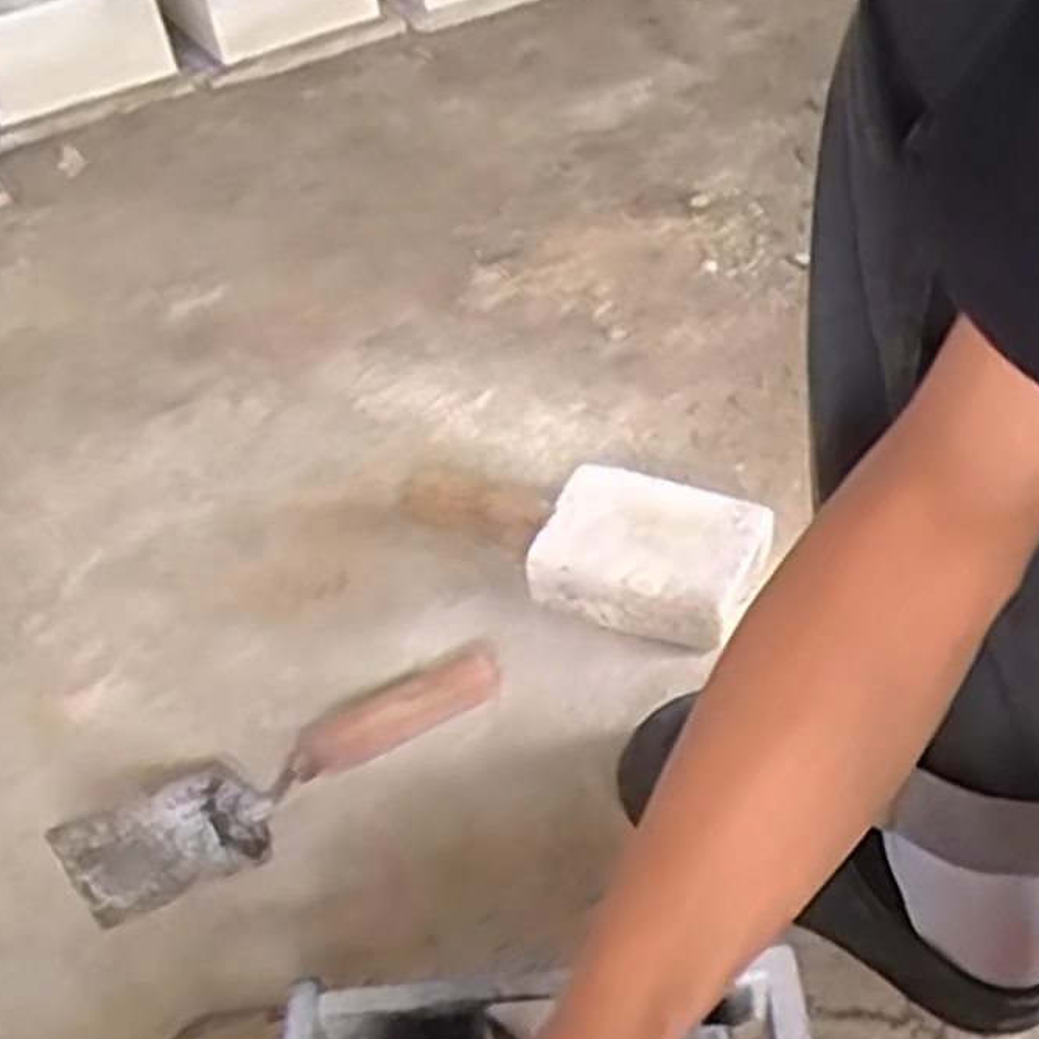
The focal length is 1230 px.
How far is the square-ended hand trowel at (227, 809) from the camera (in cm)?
74.1
